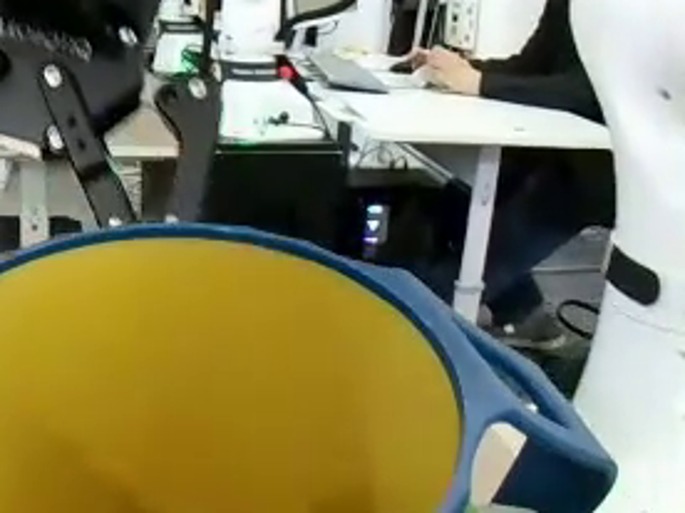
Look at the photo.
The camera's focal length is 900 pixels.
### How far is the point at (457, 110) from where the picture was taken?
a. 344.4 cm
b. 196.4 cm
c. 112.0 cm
b

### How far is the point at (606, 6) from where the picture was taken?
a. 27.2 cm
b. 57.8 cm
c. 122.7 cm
b

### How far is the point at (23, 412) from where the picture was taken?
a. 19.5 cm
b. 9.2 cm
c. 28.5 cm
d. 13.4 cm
d

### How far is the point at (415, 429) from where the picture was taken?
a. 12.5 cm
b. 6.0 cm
a

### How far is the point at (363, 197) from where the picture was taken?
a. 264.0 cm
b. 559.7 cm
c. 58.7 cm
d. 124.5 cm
a

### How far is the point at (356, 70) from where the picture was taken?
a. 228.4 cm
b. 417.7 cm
a

